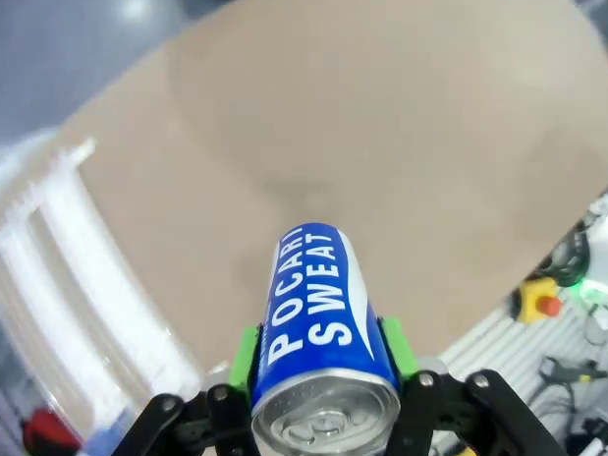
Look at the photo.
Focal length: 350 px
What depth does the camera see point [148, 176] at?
43.9 centimeters
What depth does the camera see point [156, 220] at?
43.9 centimeters
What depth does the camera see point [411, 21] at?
46.1 centimeters
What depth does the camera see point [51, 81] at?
112.4 centimeters
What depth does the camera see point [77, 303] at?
42.8 centimeters
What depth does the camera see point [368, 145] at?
45.4 centimeters
